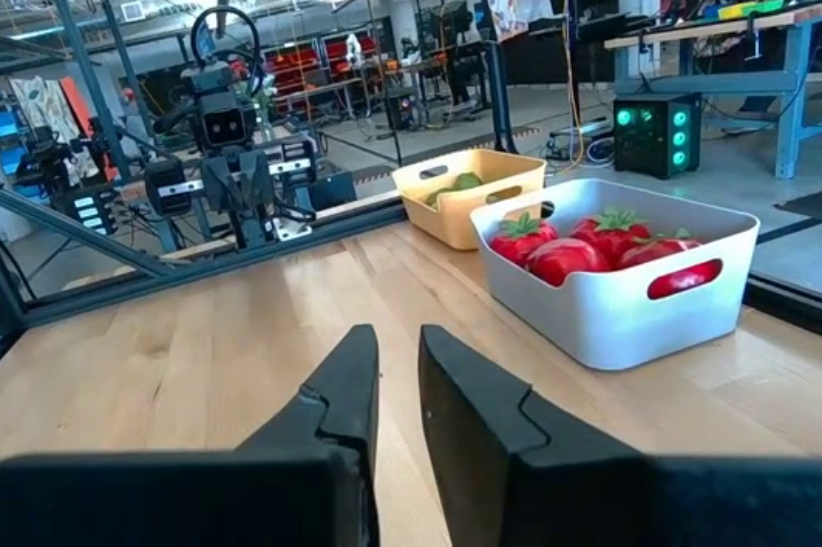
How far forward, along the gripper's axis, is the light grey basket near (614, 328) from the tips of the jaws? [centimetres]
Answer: 19.8 centimetres from the fingertips.
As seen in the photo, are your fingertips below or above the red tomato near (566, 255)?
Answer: In the photo, the fingertips are below the red tomato near (566, 255).
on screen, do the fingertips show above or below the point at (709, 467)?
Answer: In the photo, the fingertips are above the point at (709, 467).
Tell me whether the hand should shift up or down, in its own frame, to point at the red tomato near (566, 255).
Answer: Move the gripper down.
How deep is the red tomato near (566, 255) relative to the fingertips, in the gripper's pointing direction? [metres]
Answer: I'd say 0.264 metres.
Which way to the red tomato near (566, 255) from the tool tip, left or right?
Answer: Right.
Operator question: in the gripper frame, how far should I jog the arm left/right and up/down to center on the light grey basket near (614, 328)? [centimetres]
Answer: Move 16.4 centimetres right and 9.5 centimetres down.
